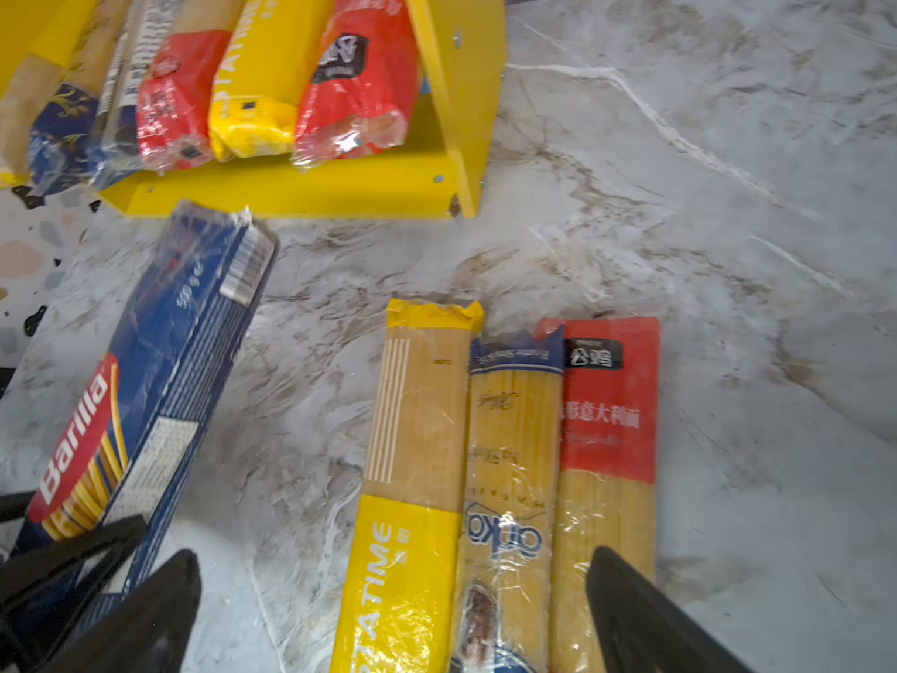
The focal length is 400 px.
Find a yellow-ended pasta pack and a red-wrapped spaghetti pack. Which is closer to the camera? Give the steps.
Yellow-ended pasta pack: at (393, 629), depth ≈ 26.9 cm
Red-wrapped spaghetti pack: at (358, 102), depth ≈ 22.7 cm
Compare the depths: 22.7 < 26.9
Closer to the camera: red-wrapped spaghetti pack
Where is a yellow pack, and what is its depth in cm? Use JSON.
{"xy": [264, 72], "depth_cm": 26.4}
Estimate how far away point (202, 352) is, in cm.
21.3
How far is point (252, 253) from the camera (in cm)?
21.5
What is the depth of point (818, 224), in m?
0.28
